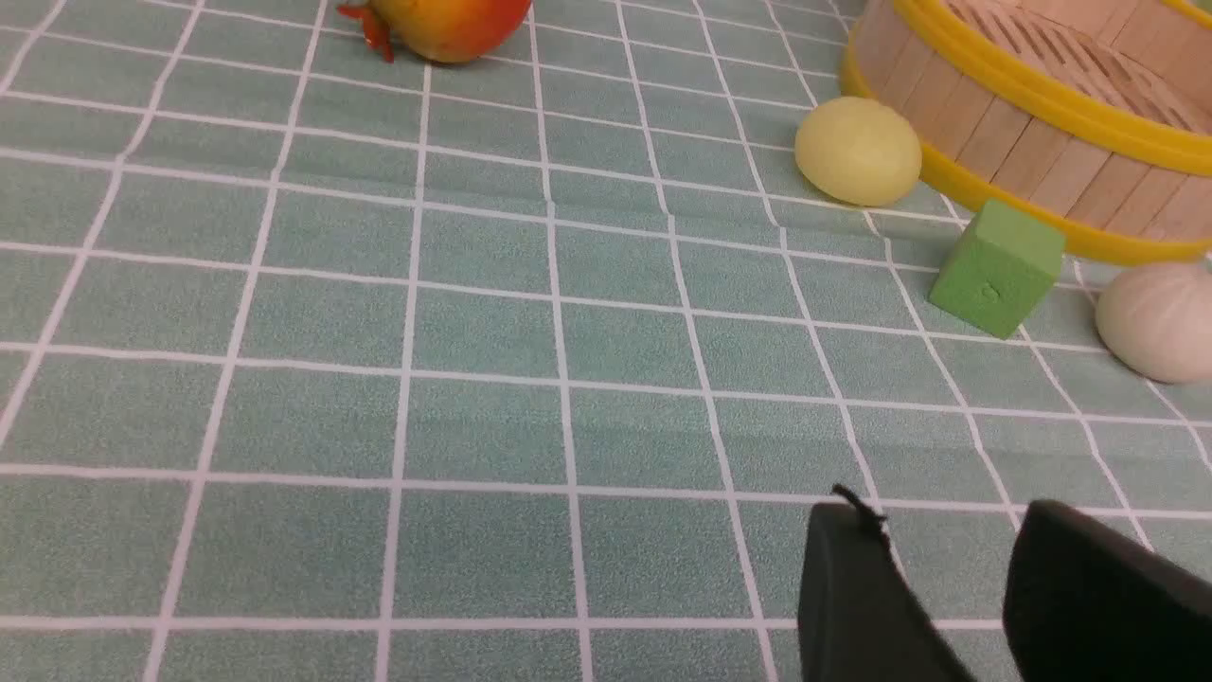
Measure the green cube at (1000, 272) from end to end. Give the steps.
Actual span ≈ 4.7 cm
Edges: (972, 325), (1030, 217)
Span in pixels = √((1030 - 972)² + (325 - 217)²) = 123 px
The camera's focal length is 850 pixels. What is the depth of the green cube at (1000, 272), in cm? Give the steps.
Depth = focal length × actual span / span in pixels = 850 × 4.7 / 123 = 32.5 cm
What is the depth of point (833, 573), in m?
0.10
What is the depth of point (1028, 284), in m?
0.32
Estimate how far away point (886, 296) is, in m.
0.33
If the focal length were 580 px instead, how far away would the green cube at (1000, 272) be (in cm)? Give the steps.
Depth = focal length × actual span / span in pixels = 580 × 4.7 / 123 = 22.2 cm
